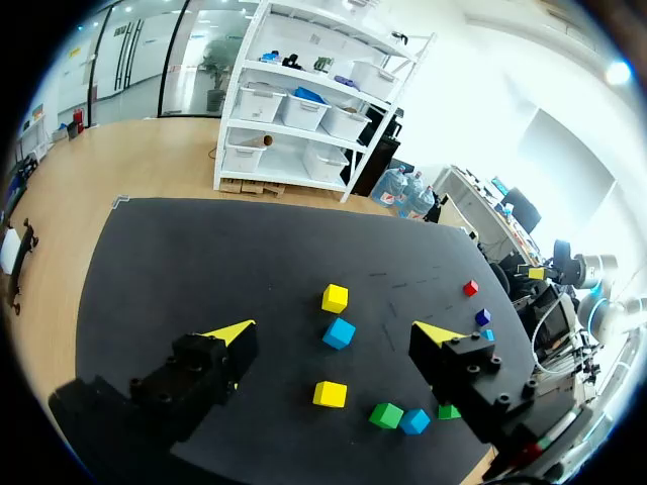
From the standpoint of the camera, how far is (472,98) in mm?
1677

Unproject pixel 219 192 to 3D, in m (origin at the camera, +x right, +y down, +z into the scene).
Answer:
(-0.829, -0.399, 1.366)

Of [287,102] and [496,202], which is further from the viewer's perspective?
[496,202]

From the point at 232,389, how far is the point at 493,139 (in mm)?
3517

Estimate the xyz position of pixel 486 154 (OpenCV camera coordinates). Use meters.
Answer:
(2.248, -1.359, 2.294)

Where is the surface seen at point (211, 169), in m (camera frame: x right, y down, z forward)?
(-1.012, -0.648, 1.484)

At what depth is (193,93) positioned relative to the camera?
5.762 ft

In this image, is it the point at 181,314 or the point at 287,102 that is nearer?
the point at 181,314

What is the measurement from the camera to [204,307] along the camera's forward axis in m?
0.235

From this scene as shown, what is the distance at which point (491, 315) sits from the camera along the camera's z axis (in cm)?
49.7

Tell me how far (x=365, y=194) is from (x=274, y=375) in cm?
203.9

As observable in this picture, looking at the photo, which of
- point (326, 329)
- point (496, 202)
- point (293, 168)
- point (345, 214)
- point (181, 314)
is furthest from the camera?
point (496, 202)

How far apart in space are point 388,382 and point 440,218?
4.939 feet

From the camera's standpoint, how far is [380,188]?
2071mm

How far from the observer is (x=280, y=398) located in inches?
7.97

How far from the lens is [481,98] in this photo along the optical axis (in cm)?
166.5

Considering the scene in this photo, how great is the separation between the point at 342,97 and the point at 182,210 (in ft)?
5.716

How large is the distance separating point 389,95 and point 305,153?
0.856 meters

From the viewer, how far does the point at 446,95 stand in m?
1.661

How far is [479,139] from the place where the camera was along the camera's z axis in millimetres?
2121

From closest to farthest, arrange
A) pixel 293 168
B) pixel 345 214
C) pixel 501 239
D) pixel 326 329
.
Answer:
pixel 326 329 → pixel 345 214 → pixel 293 168 → pixel 501 239

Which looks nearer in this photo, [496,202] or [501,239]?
[496,202]
